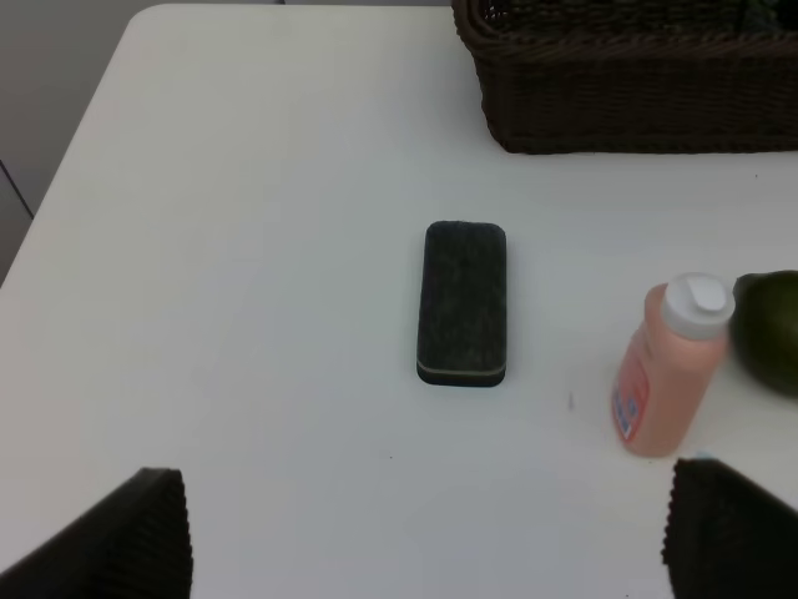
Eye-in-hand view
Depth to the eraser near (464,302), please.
37.8 cm.
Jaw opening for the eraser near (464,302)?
4.3 cm.
